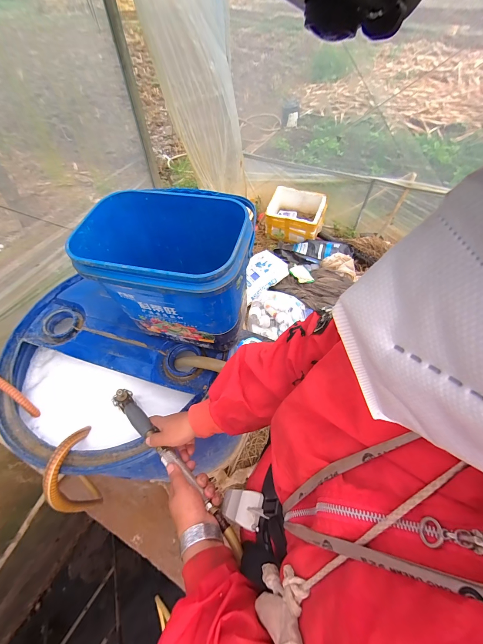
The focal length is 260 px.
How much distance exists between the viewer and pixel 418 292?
6.4 centimetres

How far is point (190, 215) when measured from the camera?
52.1 centimetres

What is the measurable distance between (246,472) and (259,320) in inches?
33.50

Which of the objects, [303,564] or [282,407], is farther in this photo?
[282,407]

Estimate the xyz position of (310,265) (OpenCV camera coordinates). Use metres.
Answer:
(0.564, -0.464, 2.162)

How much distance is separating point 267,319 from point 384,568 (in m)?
1.545

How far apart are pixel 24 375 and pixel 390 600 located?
84.2cm

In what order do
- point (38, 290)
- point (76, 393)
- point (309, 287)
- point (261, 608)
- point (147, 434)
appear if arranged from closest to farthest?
point (261, 608), point (147, 434), point (76, 393), point (38, 290), point (309, 287)

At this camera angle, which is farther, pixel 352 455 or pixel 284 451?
pixel 284 451

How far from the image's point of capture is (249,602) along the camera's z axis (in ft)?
0.895

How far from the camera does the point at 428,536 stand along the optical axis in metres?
0.152

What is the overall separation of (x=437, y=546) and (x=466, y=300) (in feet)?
0.552

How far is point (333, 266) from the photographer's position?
6.937 feet

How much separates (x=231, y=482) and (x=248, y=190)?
8.311ft

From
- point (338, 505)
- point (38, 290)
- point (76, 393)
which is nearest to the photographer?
point (338, 505)

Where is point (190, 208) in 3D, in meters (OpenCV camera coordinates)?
(-0.097, -0.217, 0.505)

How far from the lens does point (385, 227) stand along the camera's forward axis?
2.423 metres

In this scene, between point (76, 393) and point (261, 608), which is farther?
point (76, 393)

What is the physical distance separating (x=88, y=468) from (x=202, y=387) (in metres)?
0.259

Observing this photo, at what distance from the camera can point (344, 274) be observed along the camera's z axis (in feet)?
6.758

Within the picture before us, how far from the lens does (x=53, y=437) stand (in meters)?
0.591

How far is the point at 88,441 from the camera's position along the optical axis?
0.581 metres

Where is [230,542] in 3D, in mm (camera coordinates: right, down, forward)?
(-15, 313, 375)
